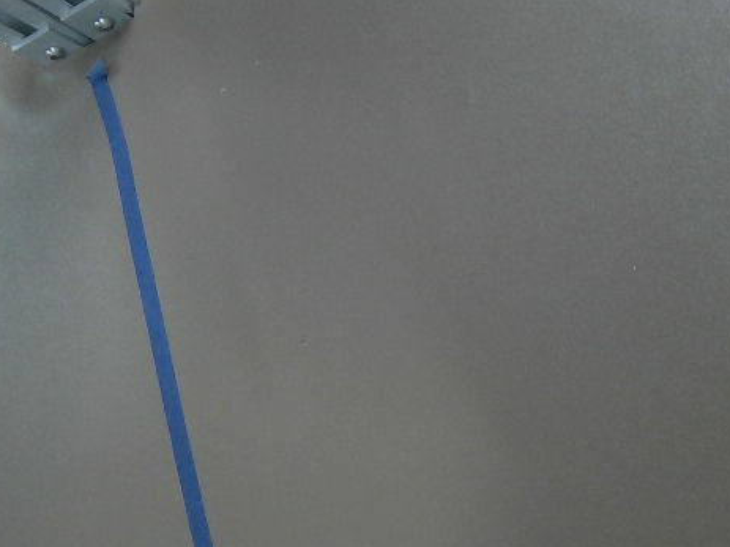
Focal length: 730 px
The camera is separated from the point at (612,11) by 28.5 centimeters.
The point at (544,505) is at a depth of 27.1 centimeters.
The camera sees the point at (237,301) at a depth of 33.6 centimeters.
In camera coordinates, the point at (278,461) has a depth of 31.8 centimeters.
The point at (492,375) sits 28.5 centimeters from the camera.
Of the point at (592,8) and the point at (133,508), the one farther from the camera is the point at (133,508).
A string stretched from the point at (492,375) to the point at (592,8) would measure 14.8 centimeters.
